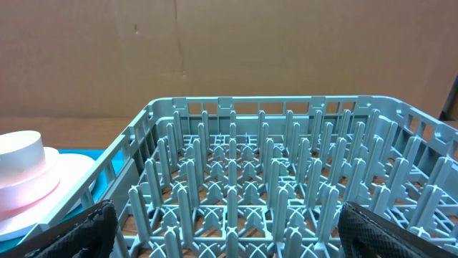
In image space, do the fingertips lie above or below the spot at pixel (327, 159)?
below
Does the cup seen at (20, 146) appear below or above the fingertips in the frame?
above
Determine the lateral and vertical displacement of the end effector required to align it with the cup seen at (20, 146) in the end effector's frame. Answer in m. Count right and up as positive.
[-0.293, -0.087]
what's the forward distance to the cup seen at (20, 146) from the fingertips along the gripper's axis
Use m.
0.210
